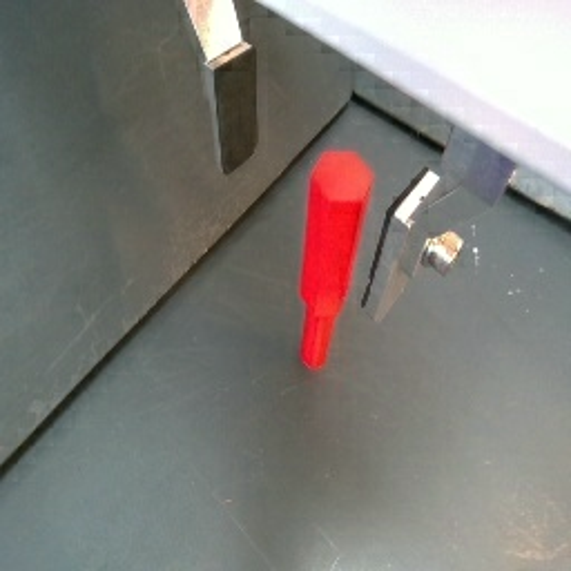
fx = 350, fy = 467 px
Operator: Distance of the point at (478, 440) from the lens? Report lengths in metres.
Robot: approximately 0.183 m
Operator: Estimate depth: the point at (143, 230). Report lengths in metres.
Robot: approximately 0.203 m
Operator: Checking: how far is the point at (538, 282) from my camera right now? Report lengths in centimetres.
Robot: approximately 23.1 cm
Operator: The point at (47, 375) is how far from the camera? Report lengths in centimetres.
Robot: approximately 17.5 cm
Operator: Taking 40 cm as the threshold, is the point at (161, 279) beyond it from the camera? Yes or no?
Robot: no
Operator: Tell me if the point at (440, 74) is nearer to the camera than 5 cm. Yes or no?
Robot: no
